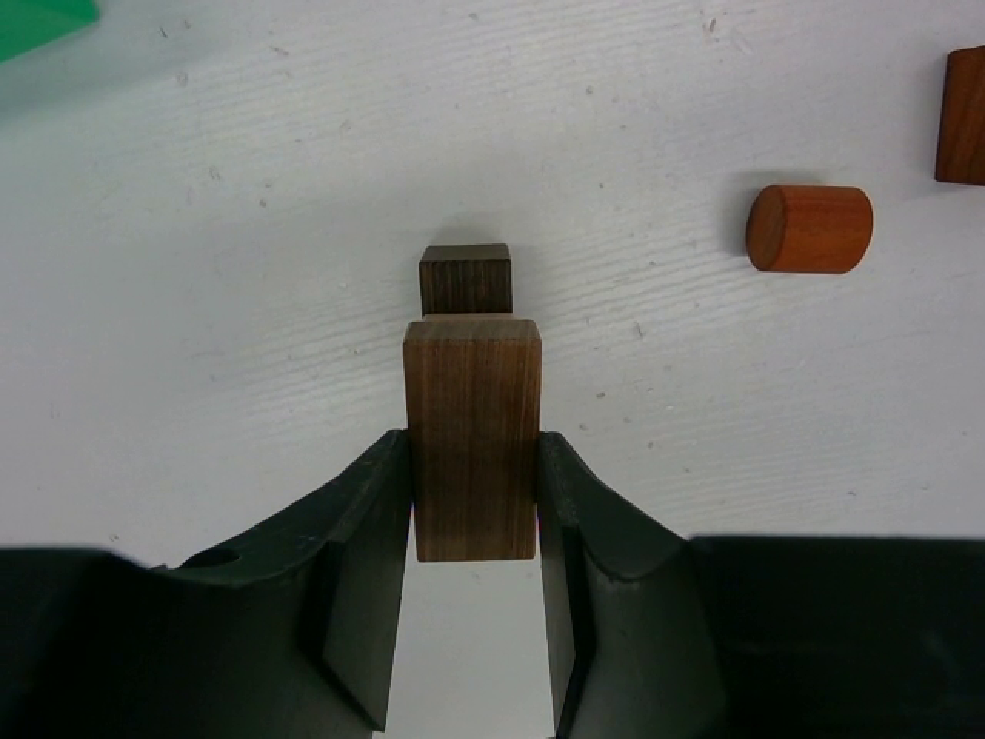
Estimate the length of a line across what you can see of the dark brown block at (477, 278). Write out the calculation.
Physical span ≈ 2.9 cm
Edges: (421, 281), (510, 277)
Span in the image = √((510 - 421)² + (281 - 277)²) = 89 px
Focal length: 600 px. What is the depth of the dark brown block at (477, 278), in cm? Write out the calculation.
Depth = focal length · physical span / span in the image = 600 · 2.9 / 89 = 19.6 cm
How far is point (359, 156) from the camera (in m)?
0.206
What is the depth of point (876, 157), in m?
0.212
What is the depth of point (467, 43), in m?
0.195
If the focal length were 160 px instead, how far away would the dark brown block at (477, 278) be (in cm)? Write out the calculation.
Depth = focal length · physical span / span in the image = 160 · 2.9 / 89 = 5.2 cm
